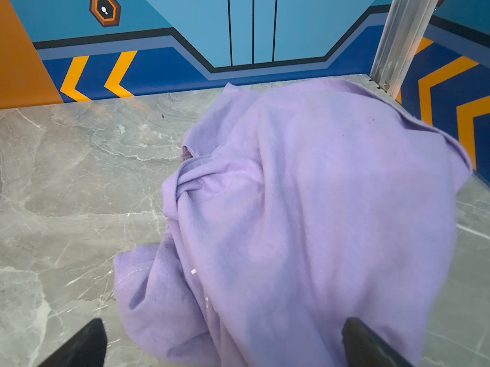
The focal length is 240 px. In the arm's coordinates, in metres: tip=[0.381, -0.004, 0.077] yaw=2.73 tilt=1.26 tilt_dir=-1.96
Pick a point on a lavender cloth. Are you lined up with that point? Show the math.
Lavender cloth: pixel (308, 193)
Where the gripper would land if lowered vertically: (227, 354)
Offset right in the picture ≈ 0.060 m
Offset up in the picture ≈ 0.085 m
Picture right, in the arm's axes = (cos(yaw), sin(yaw)) = (cos(2.73), sin(2.73)) = (-0.916, 0.400)
Picture up, in the arm's axes = (-sin(yaw), cos(yaw)) = (-0.400, -0.916)
Move = offset right × picture right + offset up × picture up = 0.060 × (-0.916, 0.400) + 0.085 × (-0.400, -0.916) = (-0.089, -0.054) m
New position = tip + move = (0.381, -0.004) + (-0.089, -0.054) = (0.292, -0.058) m
Length of the move = √((-0.089)² + (-0.054)²) = 0.104 m
Lined up (within 0.02 m)? 0.104 ≥ 0.02, so no
